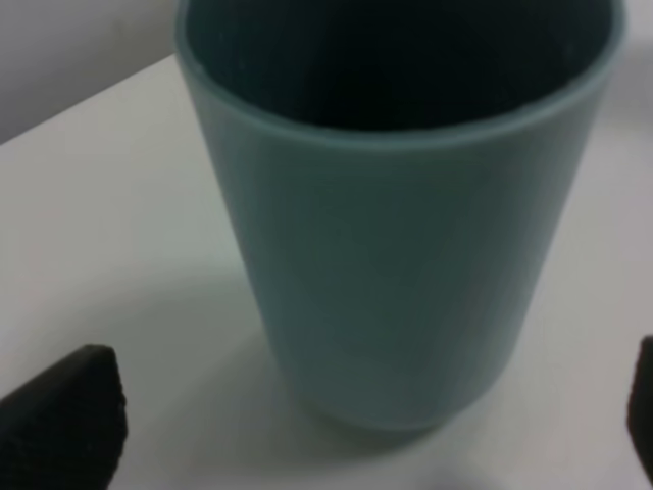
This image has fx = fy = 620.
range to point 179,162:
18.7 centimeters
point 32,155 distance from point 179,162:
4.7 centimeters
camera-to-point 640,76 distance:
20.3 centimeters
